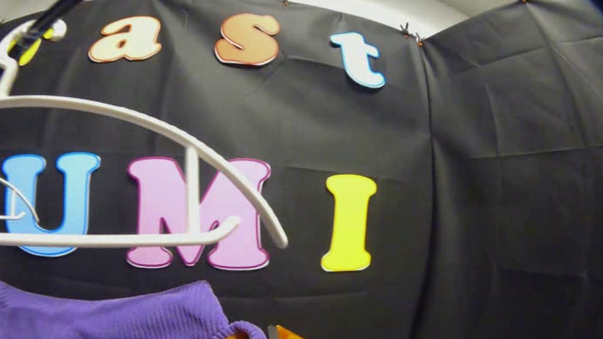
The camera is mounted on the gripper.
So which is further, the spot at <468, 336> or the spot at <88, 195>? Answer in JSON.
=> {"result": "spot at <468, 336>"}
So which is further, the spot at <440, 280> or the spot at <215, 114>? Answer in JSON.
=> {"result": "spot at <440, 280>"}
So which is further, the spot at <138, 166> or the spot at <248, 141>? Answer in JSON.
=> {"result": "spot at <248, 141>"}
